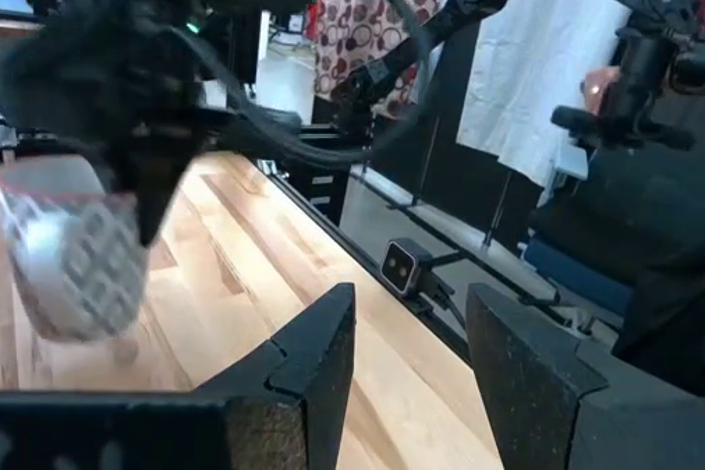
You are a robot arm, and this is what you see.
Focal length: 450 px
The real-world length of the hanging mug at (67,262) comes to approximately 11.5 cm.
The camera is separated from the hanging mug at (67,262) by 24.5 cm.
